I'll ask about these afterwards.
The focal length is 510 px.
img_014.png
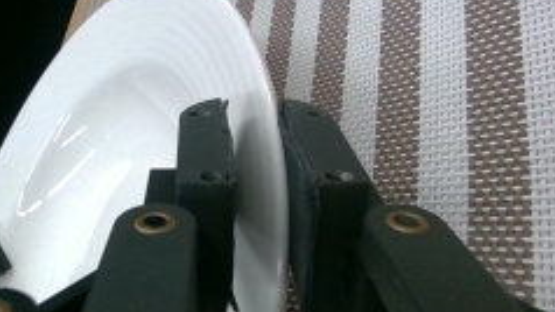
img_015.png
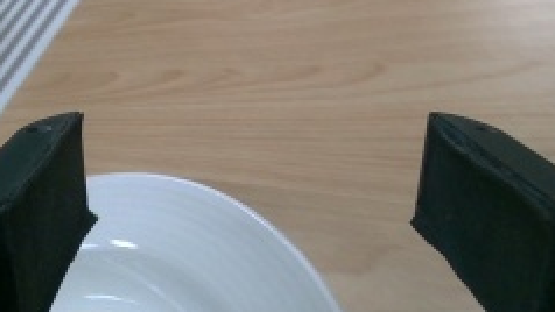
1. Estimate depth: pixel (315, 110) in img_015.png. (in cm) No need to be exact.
25
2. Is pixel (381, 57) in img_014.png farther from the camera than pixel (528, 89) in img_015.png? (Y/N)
N
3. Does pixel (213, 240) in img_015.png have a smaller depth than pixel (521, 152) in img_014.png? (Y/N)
N
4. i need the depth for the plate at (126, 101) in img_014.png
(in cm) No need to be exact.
19
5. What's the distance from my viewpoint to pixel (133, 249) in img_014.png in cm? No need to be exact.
6
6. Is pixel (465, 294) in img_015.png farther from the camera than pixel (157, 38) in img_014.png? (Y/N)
Y
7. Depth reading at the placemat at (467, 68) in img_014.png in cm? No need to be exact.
12
